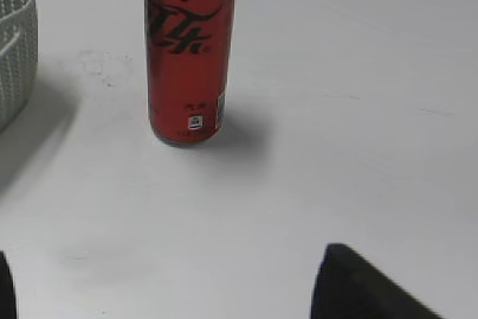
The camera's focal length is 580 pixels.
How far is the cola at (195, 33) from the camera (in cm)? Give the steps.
True size ≈ 5.3 cm
Edge pixels: (144, 33), (231, 33)
Size in pixels = 231 − 144 = 87 px
Distance = focal length × true size / size in pixels = 580 × 5.3 / 87 = 35.3 cm
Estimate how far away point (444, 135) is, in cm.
42.4
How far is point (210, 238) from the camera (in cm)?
36.9
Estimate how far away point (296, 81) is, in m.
0.46
